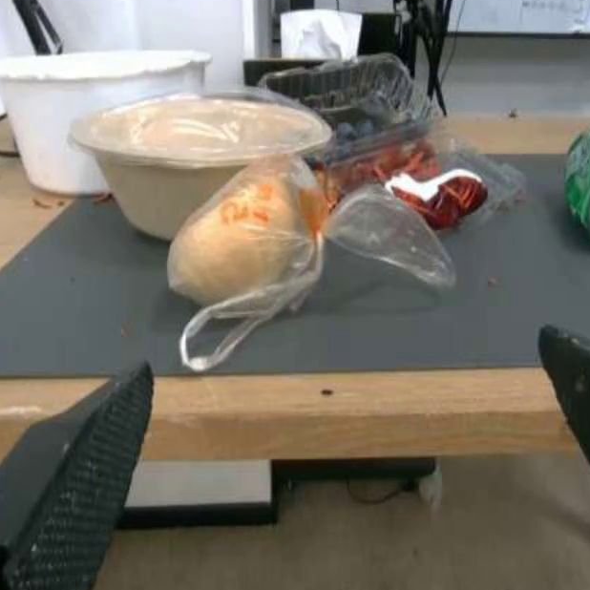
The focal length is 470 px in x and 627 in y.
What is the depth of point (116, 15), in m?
0.754
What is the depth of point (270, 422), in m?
0.229
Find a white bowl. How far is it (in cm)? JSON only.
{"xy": [45, 91], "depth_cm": 42.0}
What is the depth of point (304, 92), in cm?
48.2
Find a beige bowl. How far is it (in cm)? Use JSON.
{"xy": [162, 179], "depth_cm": 32.9}
